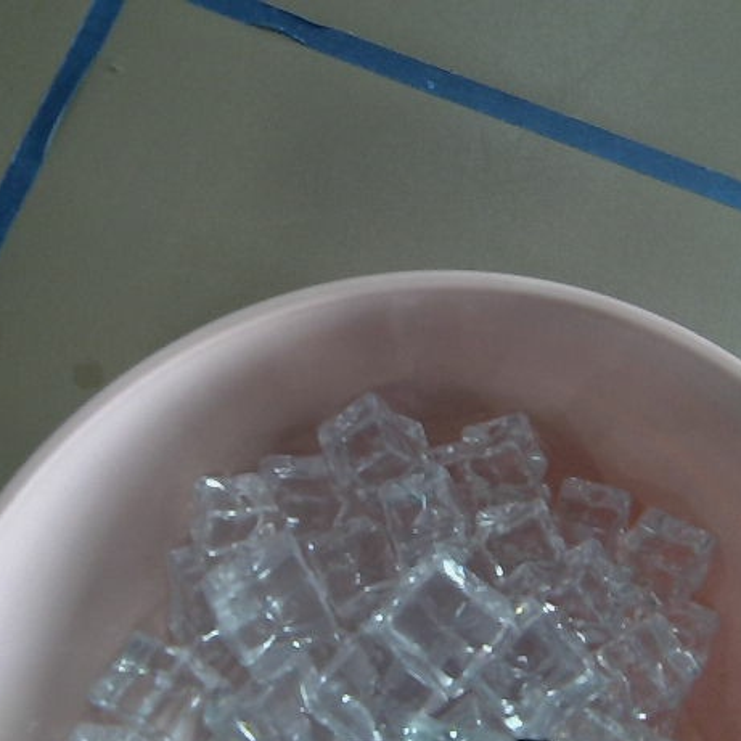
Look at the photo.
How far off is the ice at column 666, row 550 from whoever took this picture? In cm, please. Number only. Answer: 19.4
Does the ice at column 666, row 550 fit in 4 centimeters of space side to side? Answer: yes
